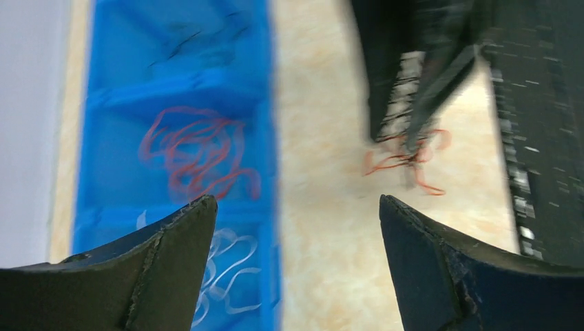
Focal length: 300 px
1. How far is the blue bin at pixel <181, 51> from the end of the gripper fingers, in inches?
About 17.6 inches.
